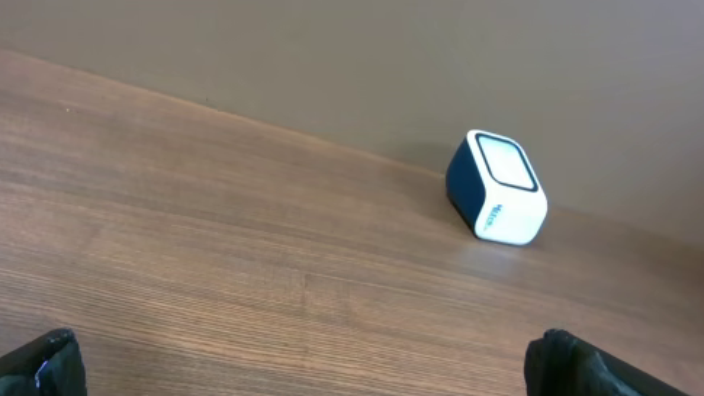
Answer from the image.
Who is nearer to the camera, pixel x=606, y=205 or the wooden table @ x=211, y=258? The wooden table @ x=211, y=258
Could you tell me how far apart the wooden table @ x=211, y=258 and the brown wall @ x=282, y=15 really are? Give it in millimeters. 323 millimetres
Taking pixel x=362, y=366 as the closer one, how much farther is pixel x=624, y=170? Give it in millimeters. 393 millimetres
